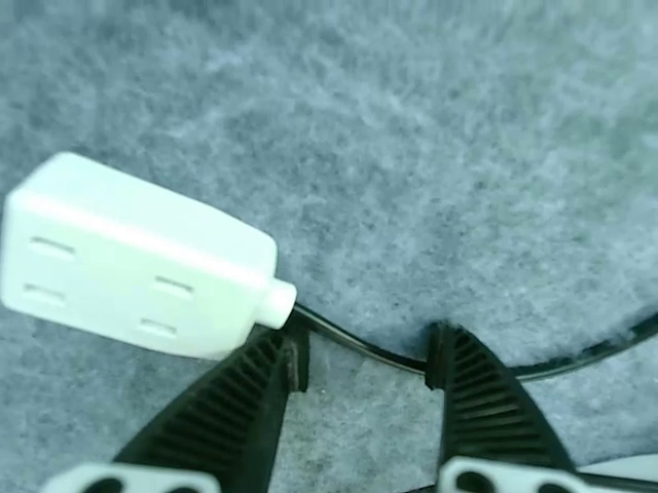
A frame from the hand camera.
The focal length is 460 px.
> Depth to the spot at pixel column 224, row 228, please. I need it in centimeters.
Somewhere near 9.8 cm.
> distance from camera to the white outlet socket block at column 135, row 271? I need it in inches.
Maybe 3.5 in.
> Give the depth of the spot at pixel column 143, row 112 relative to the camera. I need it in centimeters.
I'd estimate 9.4 cm.
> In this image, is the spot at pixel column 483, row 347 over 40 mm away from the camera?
Yes.
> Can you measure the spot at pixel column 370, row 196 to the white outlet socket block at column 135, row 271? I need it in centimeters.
roughly 5.0 cm
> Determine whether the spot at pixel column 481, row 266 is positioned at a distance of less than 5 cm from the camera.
No.
